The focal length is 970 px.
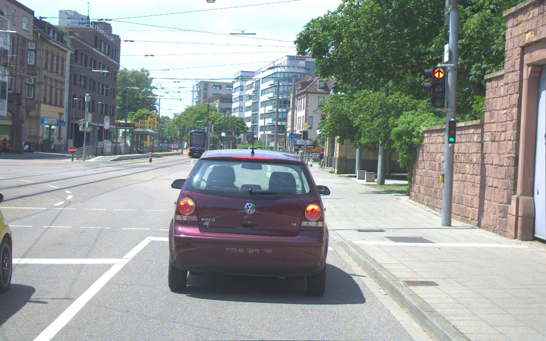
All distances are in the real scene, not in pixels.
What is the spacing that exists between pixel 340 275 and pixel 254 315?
323cm

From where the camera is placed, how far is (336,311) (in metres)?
9.05

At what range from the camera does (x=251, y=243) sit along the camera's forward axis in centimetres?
942

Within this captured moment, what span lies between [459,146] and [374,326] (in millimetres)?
11211

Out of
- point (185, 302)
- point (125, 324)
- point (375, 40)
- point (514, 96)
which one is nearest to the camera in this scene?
point (125, 324)

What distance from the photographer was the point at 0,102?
7648cm

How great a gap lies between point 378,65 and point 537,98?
1799 centimetres

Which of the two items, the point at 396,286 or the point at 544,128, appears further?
the point at 544,128

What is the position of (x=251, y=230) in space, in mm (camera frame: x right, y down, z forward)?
(-192, 611, 9529)

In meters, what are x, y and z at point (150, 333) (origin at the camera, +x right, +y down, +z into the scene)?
(-0.97, 1.33, 7.81)

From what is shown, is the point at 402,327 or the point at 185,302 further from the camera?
the point at 185,302

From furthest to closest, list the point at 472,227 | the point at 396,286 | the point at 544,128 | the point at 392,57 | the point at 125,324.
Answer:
1. the point at 392,57
2. the point at 472,227
3. the point at 544,128
4. the point at 396,286
5. the point at 125,324

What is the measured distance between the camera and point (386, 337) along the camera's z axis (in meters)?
7.99

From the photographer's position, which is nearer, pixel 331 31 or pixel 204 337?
pixel 204 337

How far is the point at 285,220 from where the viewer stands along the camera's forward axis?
9.46 meters

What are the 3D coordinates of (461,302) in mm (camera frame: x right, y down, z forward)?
(1776, 1248, 9063)

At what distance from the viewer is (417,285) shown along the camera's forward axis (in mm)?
10286

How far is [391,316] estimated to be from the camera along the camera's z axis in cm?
890

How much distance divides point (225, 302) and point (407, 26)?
20013mm

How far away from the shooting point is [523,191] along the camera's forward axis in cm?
1633

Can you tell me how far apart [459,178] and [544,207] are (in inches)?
127

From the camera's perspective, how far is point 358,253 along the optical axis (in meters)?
14.0

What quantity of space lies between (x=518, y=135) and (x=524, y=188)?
990mm
